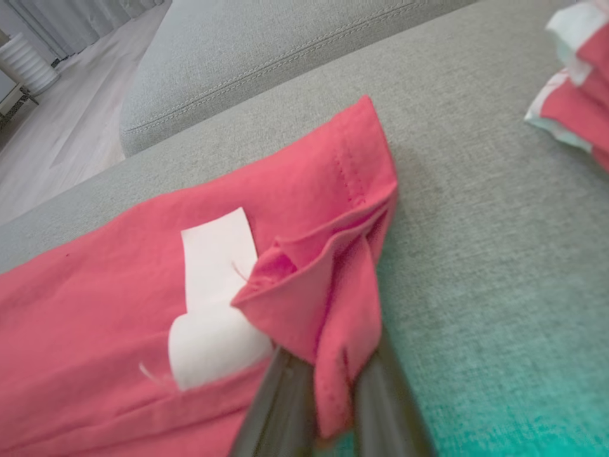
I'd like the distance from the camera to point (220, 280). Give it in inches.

~4.2 inches

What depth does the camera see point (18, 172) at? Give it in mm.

~1671 millimetres

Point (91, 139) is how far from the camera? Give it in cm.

~149.8 centimetres

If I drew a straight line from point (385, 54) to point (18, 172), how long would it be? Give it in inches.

~82.6 inches

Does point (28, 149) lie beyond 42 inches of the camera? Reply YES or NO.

YES

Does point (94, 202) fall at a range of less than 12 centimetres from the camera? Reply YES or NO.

NO

